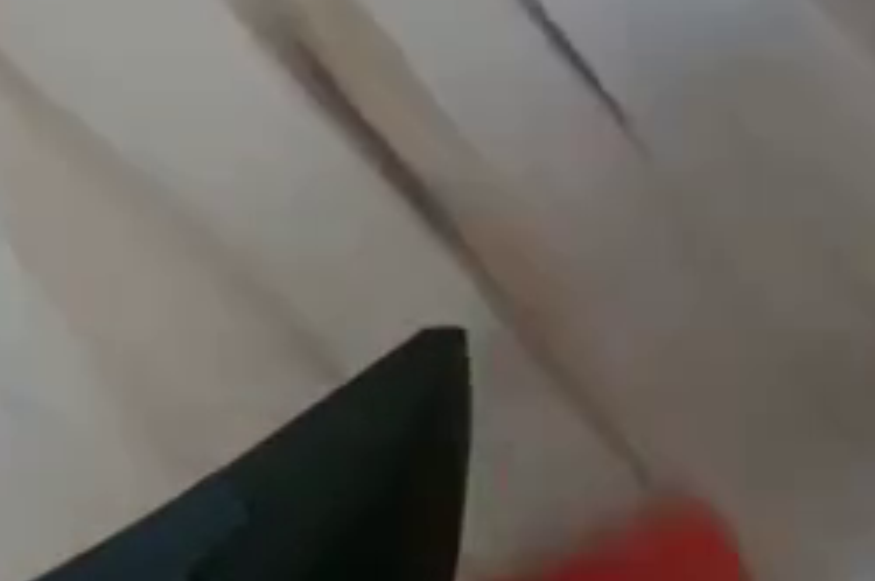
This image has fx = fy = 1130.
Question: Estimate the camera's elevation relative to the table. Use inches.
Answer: 4.4 inches

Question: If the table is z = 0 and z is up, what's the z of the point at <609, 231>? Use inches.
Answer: 0.0 inches

